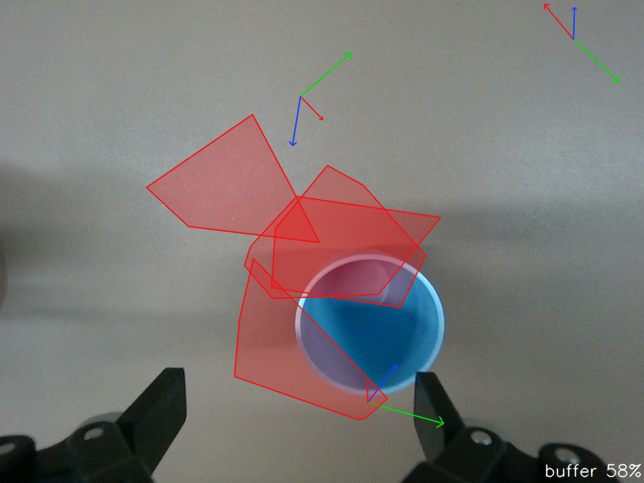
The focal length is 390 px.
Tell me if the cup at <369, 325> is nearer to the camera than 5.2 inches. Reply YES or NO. NO
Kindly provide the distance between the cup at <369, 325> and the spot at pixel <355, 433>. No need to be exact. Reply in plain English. Roughly 4 inches.
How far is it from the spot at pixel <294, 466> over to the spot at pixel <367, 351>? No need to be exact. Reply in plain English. Around 6 inches, point to point.
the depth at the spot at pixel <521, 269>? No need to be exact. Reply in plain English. Somewhere near 12 inches.
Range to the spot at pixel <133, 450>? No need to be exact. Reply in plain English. The depth is 4 inches.
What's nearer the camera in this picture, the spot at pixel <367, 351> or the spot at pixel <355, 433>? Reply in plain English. Should be the spot at pixel <367, 351>.
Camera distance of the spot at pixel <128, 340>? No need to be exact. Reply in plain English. 13 inches from the camera.
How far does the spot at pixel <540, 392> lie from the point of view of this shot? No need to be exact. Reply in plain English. It's roughly 13 inches from the lens.
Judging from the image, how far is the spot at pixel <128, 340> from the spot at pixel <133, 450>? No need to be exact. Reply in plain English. Estimated: 9 inches.
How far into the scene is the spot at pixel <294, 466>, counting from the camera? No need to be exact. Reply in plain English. It's about 13 inches away.
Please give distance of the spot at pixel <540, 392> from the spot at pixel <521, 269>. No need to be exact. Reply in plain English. Straight line: 4 inches.
